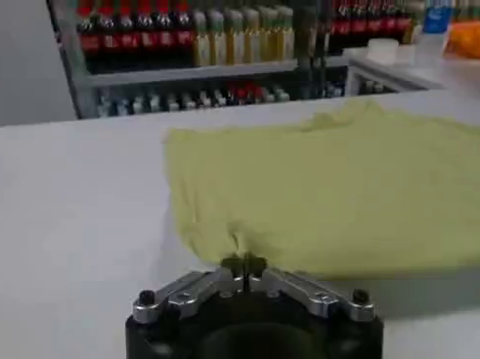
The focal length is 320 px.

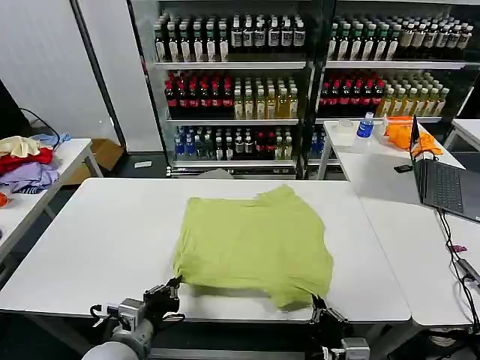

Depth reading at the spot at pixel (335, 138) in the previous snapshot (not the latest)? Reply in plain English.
The camera is separated from the spot at pixel (335, 138) in the previous snapshot (not the latest) by 525mm.
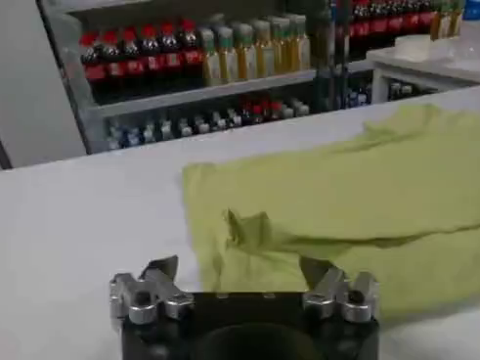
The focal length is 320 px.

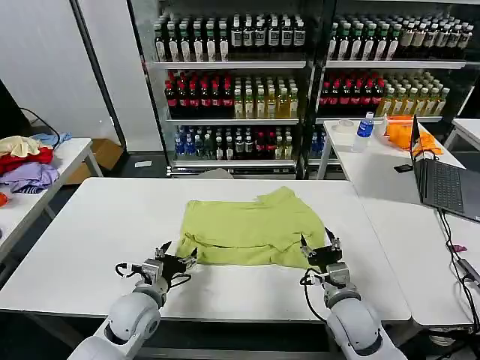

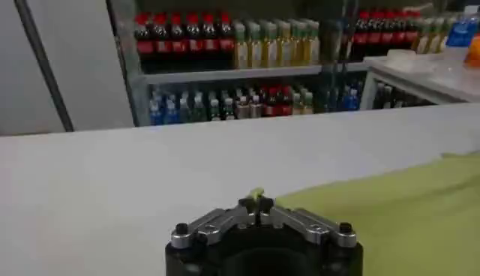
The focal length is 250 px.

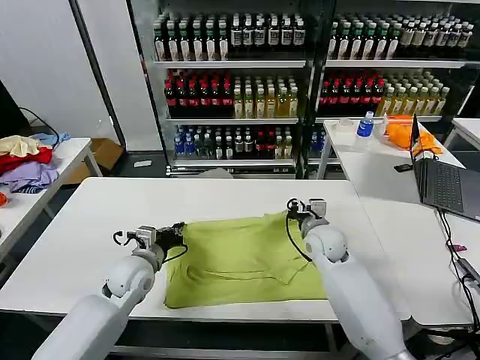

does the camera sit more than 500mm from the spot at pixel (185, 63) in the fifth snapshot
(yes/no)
Yes.
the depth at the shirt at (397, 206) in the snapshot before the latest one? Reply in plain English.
Measured from the camera, the shirt at (397, 206) in the snapshot before the latest one is 300mm away.
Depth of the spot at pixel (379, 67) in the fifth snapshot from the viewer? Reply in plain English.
The spot at pixel (379, 67) in the fifth snapshot is at a depth of 1020mm.
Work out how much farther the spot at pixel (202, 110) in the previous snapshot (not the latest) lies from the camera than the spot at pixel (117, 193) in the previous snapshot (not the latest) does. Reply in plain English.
The range offset of the spot at pixel (202, 110) in the previous snapshot (not the latest) beyond the spot at pixel (117, 193) in the previous snapshot (not the latest) is 908mm.
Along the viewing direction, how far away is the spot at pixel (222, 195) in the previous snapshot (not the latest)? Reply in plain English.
Measured from the camera, the spot at pixel (222, 195) in the previous snapshot (not the latest) is 325mm away.
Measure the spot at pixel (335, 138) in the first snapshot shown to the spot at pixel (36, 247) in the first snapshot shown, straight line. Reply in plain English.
The straight-line distance between the spot at pixel (335, 138) in the first snapshot shown and the spot at pixel (36, 247) in the first snapshot shown is 438mm.
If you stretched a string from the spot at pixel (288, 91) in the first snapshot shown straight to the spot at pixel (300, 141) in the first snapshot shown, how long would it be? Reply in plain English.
From the spot at pixel (288, 91) in the first snapshot shown to the spot at pixel (300, 141) in the first snapshot shown it is 1094mm.
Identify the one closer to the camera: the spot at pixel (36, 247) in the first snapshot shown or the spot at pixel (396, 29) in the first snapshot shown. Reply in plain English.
Checking the spot at pixel (36, 247) in the first snapshot shown against the spot at pixel (396, 29) in the first snapshot shown, the one with less depth is the spot at pixel (36, 247) in the first snapshot shown.
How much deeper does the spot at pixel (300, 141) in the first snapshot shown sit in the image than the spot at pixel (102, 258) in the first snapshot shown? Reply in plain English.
Depth-wise, the spot at pixel (300, 141) in the first snapshot shown exceeds the spot at pixel (102, 258) in the first snapshot shown by 211mm.
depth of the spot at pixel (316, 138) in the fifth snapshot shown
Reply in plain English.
The camera sees the spot at pixel (316, 138) in the fifth snapshot shown at a depth of 456mm.
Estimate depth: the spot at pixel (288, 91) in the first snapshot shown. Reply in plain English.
Measured from the camera, the spot at pixel (288, 91) in the first snapshot shown is 1549mm away.
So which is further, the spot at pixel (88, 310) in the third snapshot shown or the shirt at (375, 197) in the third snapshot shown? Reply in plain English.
Comparing the shirt at (375, 197) in the third snapshot shown and the spot at pixel (88, 310) in the third snapshot shown, the more distant object is the shirt at (375, 197) in the third snapshot shown.
